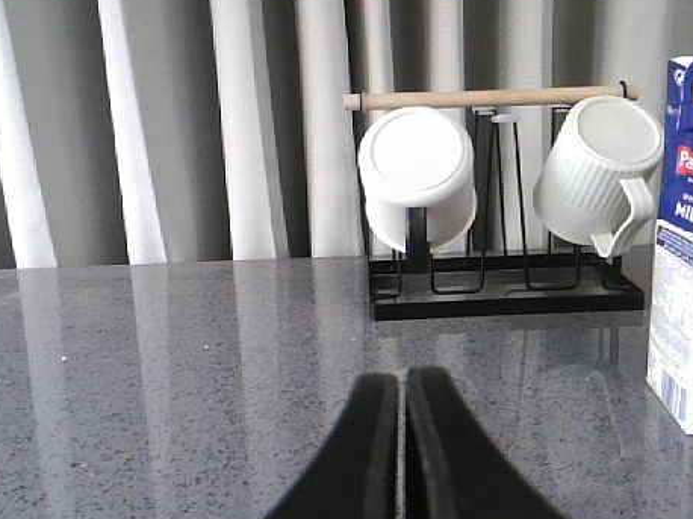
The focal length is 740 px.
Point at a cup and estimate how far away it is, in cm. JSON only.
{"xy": [590, 198], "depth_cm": 56.0}
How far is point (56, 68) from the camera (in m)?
0.74
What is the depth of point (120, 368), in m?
0.52
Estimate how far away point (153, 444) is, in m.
0.42
